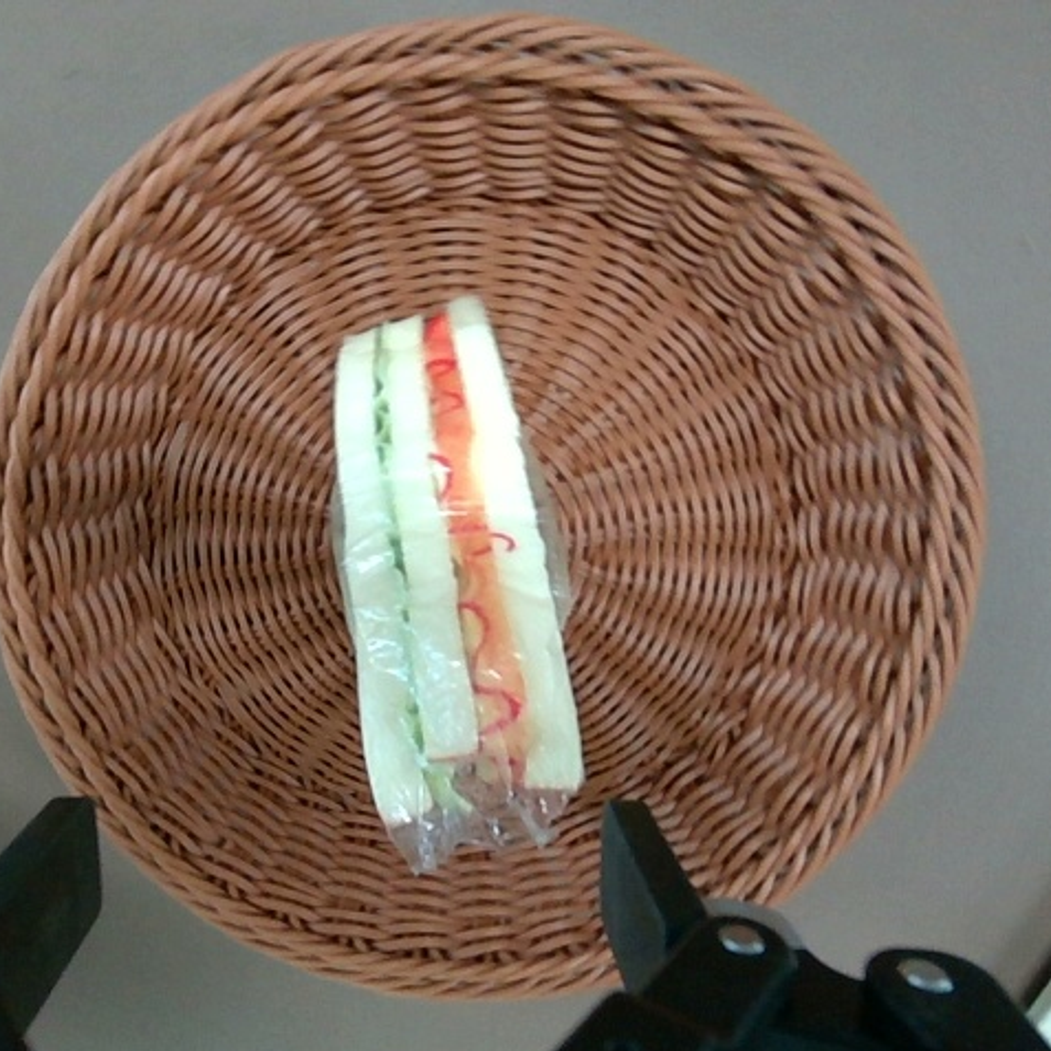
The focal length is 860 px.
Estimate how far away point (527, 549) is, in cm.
21.1
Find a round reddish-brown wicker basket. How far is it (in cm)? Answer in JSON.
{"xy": [734, 364], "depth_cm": 27.7}
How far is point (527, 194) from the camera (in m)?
0.27
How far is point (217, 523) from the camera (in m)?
0.29
